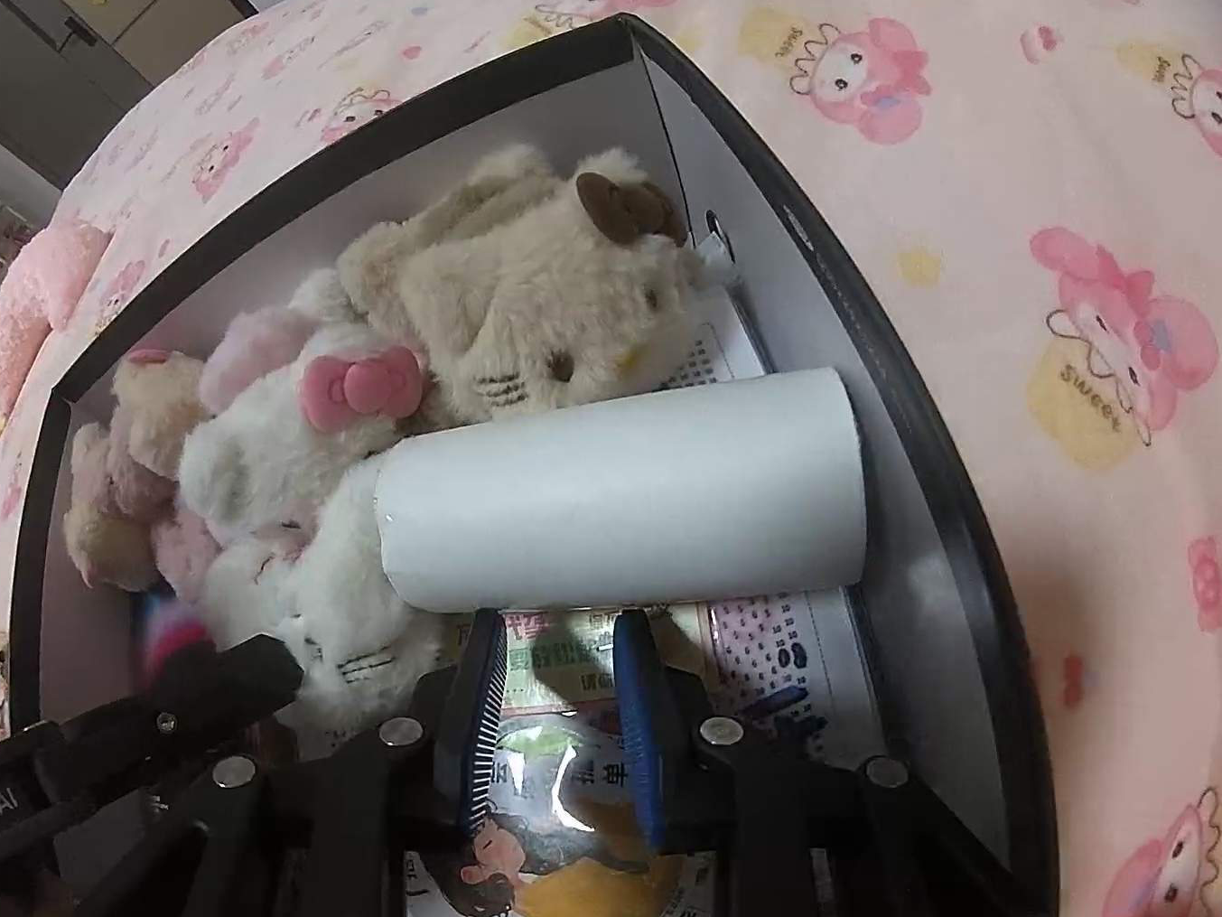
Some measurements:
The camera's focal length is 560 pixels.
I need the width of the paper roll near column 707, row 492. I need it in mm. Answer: 41mm wide.
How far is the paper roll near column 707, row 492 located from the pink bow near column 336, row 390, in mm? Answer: About 92mm.
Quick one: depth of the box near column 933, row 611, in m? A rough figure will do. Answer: 0.07m or so.
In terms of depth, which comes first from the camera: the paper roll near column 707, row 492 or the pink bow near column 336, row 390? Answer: The paper roll is in front.
